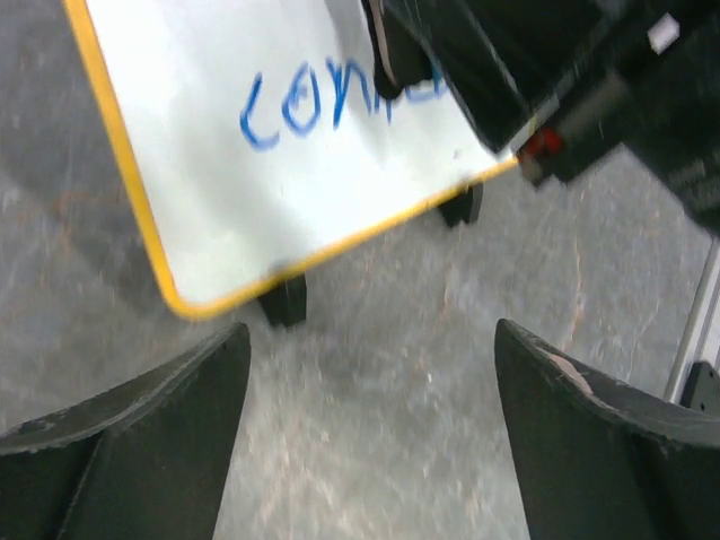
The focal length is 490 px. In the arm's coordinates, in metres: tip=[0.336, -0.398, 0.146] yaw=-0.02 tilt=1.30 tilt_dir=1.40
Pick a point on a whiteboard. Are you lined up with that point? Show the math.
Whiteboard: pixel (278, 164)
Going straight down, the gripper lands at: (256, 389)
Error right in the image ≈ -0.016 m, after correcting for the viewing angle (in raw pixels, the point is right of the landing spot)
Error up in the image ≈ 0.095 m
Image right, in the arm's axes = (cos(yaw), sin(yaw)) = (cos(-0.02), sin(-0.02)) = (1.000, -0.020)
Image up, in the arm's axes = (-sin(yaw), cos(yaw)) = (0.020, 1.000)
Move = error right × image right + error up × image up = -0.016 × (1.000, -0.020) + 0.095 × (0.020, 1.000) = (-0.014, 0.095) m
New position = tip + move = (0.336, -0.398) + (-0.014, 0.095) = (0.322, -0.303) m
Distance to move = √((-0.014)² + 0.095²) = 0.096 m
Lined up (within 0.02 m)? 0.096 ≥ 0.02, so no
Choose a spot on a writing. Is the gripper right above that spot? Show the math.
Writing: pixel (304, 96)
Going straight down, the gripper lands at: (256, 389)
Error right in the image ≈ -0.011 m, after correcting for the viewing angle (in raw pixels, the point is right of the landing spot)
Error up in the image ≈ 0.122 m
Image right, in the arm's axes = (cos(yaw), sin(yaw)) = (cos(-0.02), sin(-0.02)) = (1.000, -0.020)
Image up, in the arm's axes = (-sin(yaw), cos(yaw)) = (0.020, 1.000)
Move = error right × image right + error up × image up = -0.011 × (1.000, -0.020) + 0.122 × (0.020, 1.000) = (-0.009, 0.122) m
New position = tip + move = (0.336, -0.398) + (-0.009, 0.122) = (0.327, -0.276) m
Distance to move = √((-0.009)² + 0.122²) = 0.122 m
Lined up (within 0.02 m)? 0.122 ≥ 0.02, so no
